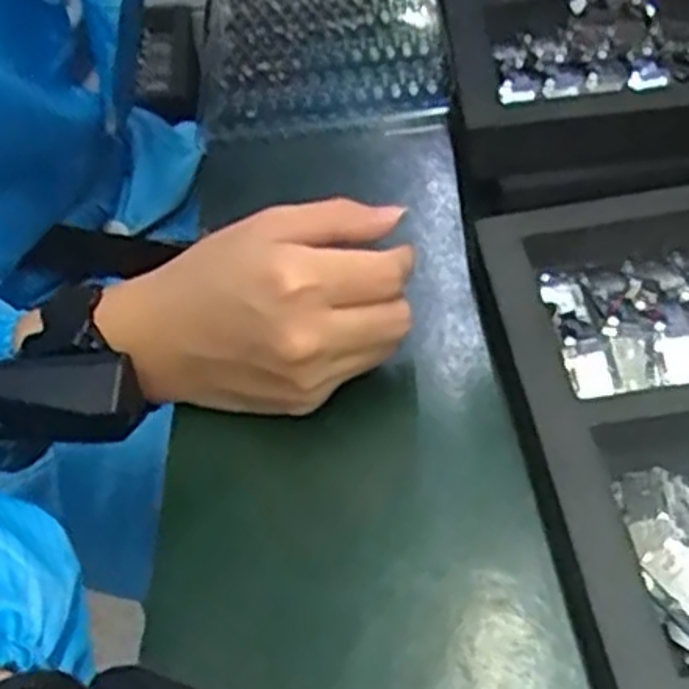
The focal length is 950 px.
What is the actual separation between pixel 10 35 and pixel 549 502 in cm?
36.0

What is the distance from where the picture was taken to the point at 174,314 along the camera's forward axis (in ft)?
1.319

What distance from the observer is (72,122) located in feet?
1.831

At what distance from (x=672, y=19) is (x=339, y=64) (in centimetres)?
21.3

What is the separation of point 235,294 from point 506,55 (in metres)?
0.242

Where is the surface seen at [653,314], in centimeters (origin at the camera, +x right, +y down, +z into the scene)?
(13.8, -1.3, 42.4)

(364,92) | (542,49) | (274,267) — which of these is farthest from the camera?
(364,92)

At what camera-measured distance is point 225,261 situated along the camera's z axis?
38.6 centimetres

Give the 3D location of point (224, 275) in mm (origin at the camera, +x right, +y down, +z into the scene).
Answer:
(-49, -28, 386)

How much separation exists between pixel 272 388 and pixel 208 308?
0.044 metres

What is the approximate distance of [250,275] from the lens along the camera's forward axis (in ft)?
1.252

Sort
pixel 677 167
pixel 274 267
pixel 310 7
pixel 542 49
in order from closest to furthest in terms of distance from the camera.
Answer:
pixel 274 267 < pixel 677 167 < pixel 542 49 < pixel 310 7

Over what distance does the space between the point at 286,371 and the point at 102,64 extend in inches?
10.46

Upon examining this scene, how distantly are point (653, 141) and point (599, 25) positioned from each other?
0.116 meters

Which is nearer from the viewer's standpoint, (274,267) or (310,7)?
(274,267)

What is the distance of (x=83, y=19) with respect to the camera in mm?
539

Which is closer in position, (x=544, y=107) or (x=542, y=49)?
(x=544, y=107)

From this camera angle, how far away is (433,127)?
0.566 metres

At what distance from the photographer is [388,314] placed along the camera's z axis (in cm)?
40.0

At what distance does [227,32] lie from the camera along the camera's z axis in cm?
67.1

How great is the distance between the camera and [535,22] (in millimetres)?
554

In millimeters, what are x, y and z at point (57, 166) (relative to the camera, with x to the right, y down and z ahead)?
(-173, -107, 572)

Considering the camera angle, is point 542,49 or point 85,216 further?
point 85,216
